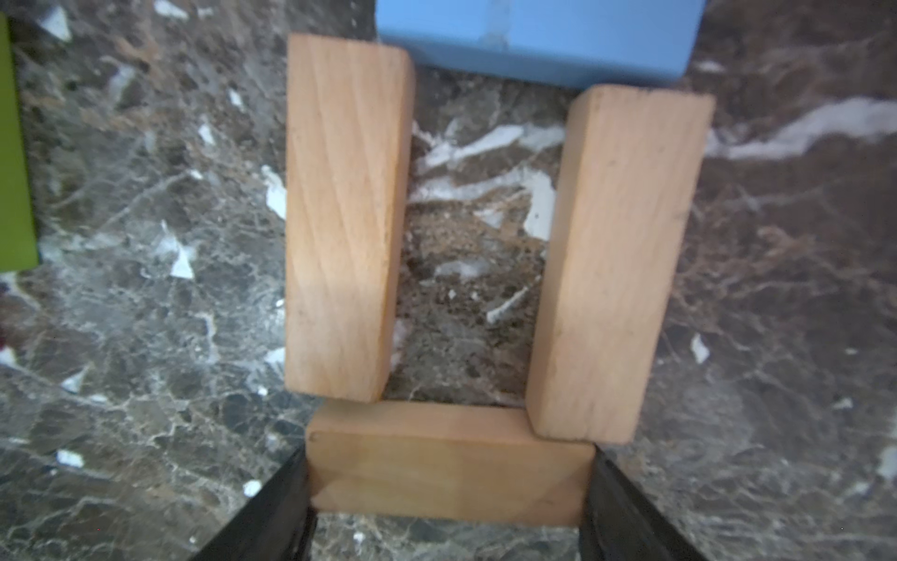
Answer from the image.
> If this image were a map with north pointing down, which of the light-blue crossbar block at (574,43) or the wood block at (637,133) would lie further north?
The wood block
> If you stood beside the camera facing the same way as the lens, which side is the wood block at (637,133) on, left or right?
Right
